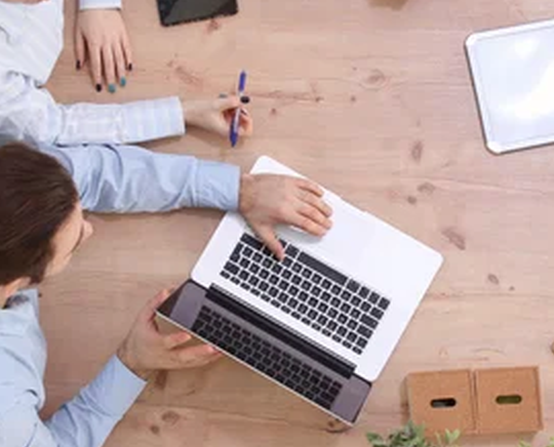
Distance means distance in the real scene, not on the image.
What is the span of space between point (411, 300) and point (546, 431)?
0.27 m

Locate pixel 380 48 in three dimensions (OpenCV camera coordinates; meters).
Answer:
(0.16, -0.28, 1.51)

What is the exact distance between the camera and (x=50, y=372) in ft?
4.89

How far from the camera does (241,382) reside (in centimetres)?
144

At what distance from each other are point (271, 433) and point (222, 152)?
43 centimetres

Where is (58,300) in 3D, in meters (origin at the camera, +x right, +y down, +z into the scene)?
(-0.32, 0.11, 1.50)

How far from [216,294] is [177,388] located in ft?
0.48

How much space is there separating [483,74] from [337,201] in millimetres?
303

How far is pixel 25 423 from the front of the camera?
1.37 meters

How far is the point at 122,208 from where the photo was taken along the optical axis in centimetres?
148

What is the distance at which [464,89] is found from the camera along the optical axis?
1.49m

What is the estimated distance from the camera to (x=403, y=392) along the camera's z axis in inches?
56.2

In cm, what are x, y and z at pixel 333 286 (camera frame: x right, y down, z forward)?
(8, 9, 145)

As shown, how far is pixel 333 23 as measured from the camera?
5.00 feet

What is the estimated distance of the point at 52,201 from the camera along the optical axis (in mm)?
1240

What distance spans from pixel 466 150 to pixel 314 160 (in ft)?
0.77

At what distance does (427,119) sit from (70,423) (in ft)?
2.23

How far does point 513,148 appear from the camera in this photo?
1.46m
